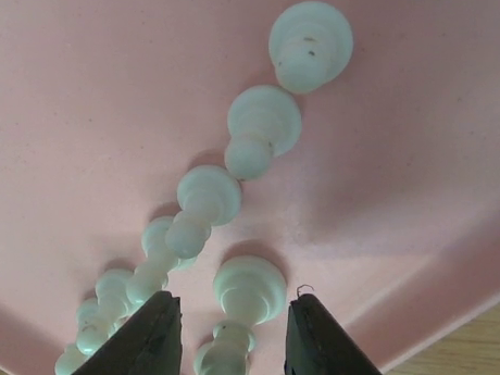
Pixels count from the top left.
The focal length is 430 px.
The side offset from the fingertips to the white pawn at (265, 123) works out to 0.005 m right.
Seen from the wrist camera, the pink tray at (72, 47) is offset from the fingertips by 0.038 m left.
To be aimed dead at the white pawn at (265, 123), I should move in my camera view up.
